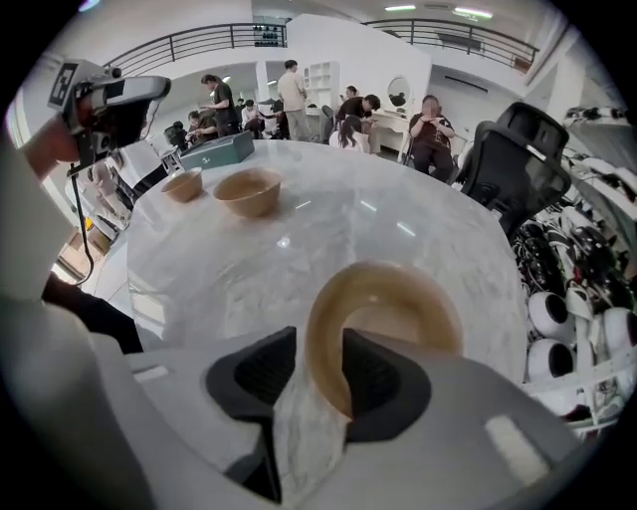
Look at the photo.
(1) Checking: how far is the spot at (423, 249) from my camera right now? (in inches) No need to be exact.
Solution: 8 inches.
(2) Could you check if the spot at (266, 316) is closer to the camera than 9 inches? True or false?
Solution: True.
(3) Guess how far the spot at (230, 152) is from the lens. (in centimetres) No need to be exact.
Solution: 39 centimetres.
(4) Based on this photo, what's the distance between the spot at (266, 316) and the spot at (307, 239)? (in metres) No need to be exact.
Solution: 0.11 metres.
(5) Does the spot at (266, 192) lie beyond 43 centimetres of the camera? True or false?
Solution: False.
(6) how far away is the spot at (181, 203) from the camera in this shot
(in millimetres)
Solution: 292 millimetres.
